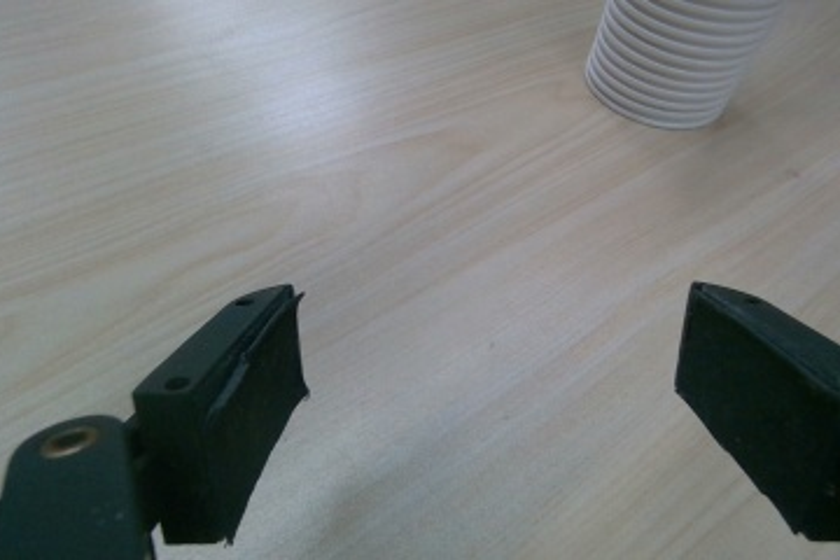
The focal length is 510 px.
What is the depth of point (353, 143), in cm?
22.2
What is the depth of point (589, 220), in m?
0.205
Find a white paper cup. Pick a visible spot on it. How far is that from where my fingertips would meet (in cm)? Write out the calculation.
Where the fingertips would meet: pixel (484, 314), depth ~ 11.4 cm
White paper cup: pixel (675, 45), depth ~ 21.5 cm
Forward = object depth - fingertip depth = 21.5 - 11.4 = 10.1 cm
Right of the fingertips ~ 9.0 cm
Down from the fingertips ~ -10.8 cm
Straight-line distance = sqrt(forward**2 + right**2 + down**2) = sqrt(10.1**2 + 9.0**2 + (-10.8)**2) = 17.3 cm
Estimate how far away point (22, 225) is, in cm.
18.2
